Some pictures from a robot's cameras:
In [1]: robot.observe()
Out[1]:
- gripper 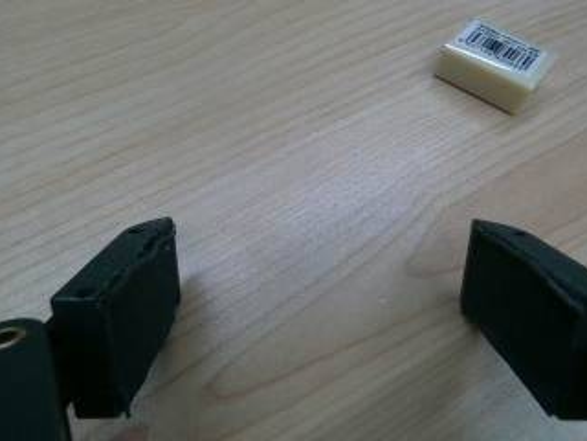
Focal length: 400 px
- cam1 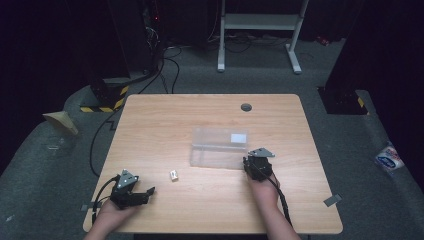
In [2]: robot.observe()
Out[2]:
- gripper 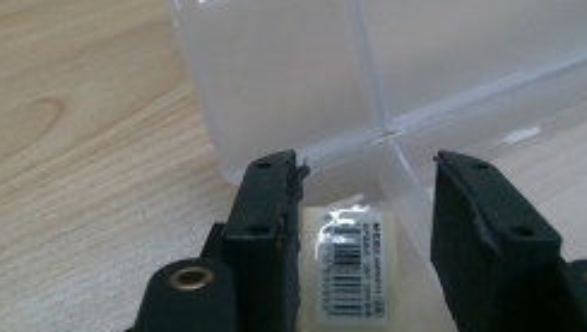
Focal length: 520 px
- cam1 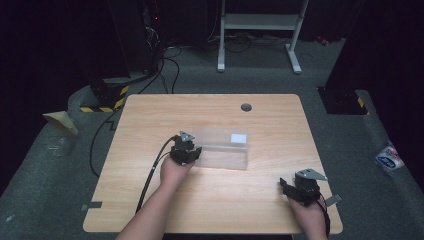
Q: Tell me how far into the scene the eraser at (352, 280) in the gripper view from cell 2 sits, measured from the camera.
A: The eraser at (352, 280) in the gripper view from cell 2 sits about 109 mm away.
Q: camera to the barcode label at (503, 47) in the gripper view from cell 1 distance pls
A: Maybe 136 mm.
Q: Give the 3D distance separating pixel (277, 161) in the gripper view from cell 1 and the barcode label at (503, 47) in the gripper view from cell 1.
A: About 86 mm apart.
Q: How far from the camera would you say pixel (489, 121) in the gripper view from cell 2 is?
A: I'd estimate 150 mm.
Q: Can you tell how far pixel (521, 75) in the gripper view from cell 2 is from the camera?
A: Somewhere near 144 mm.
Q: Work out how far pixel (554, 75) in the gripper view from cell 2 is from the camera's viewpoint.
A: It's roughly 148 mm from the lens.
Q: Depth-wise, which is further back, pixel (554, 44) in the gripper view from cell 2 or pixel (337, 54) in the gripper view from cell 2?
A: Pixel (554, 44) in the gripper view from cell 2, it's more distant.
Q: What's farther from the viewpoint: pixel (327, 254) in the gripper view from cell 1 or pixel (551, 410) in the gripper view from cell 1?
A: Pixel (327, 254) in the gripper view from cell 1, by depth.
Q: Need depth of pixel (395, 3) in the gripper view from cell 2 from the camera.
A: Its depth is about 128 mm.
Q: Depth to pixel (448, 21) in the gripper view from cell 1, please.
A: The depth is 164 mm.
